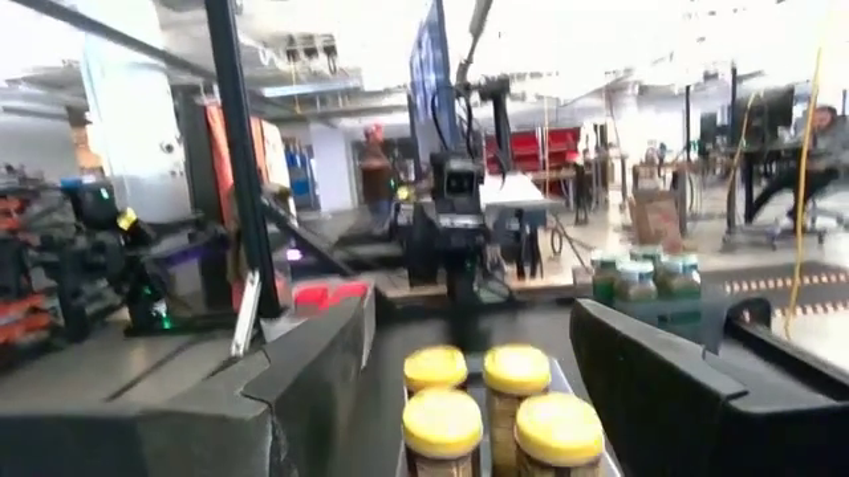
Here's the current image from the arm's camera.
To check whether a tray fits between them, you run a ruler from the yellow-lidded jar at [443, 423] toward the green-lidded jar at [638, 289]. Which way in the picture does it point, left or right? Return JSON.
=> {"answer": "right"}
Starting at the yellow-lidded jar at [443, 423] and applying the offset to the green-lidded jar at [638, 289] twice, on which side of the green-lidded jar at [638, 289] do you land, right or left? Return JSON.
=> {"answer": "right"}
